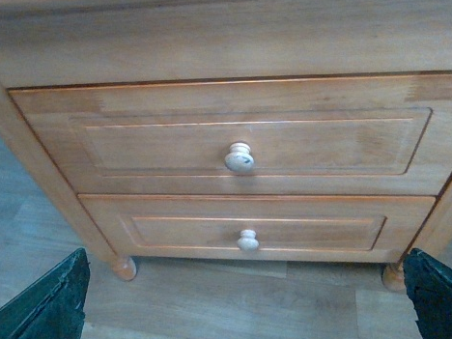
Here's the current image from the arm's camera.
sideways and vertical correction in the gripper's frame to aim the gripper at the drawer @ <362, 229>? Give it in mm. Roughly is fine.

right: 162, down: 196

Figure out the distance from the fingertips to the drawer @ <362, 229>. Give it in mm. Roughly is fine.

362

